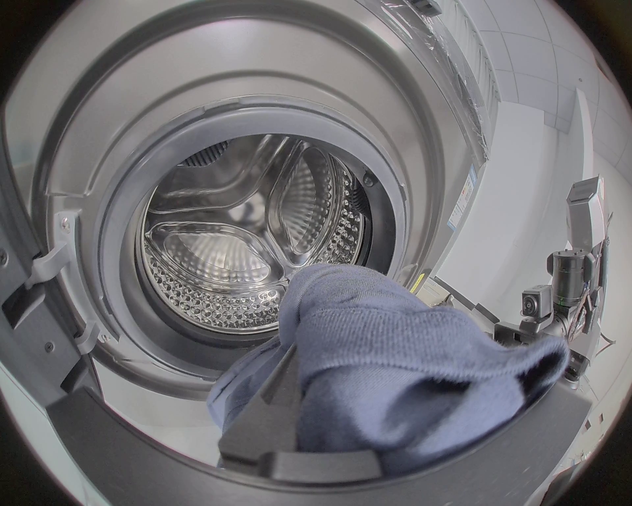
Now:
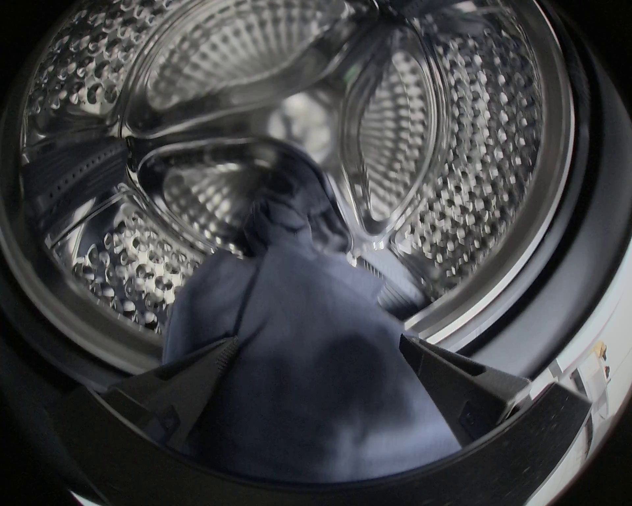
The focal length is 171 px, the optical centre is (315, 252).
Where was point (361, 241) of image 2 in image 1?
[291, 269]
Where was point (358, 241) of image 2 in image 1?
[289, 269]
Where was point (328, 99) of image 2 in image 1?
[259, 198]
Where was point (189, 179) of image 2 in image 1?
[185, 241]
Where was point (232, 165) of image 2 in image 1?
[210, 233]
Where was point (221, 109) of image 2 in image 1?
[203, 205]
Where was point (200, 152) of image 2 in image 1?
[192, 226]
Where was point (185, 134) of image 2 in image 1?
[182, 216]
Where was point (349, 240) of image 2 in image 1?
[281, 268]
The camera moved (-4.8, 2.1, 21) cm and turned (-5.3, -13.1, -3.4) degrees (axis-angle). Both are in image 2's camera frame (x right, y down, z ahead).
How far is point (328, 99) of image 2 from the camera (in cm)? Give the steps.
Match in image 1: (259, 198)
Lens distortion: too large to triangulate
Depth ≈ 16.0 cm
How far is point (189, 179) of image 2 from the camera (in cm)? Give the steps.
Match in image 1: (185, 241)
Lens distortion: too large to triangulate
Depth ≈ 18.5 cm
